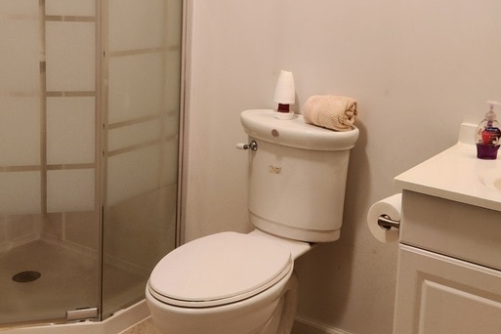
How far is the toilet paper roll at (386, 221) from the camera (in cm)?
186.6
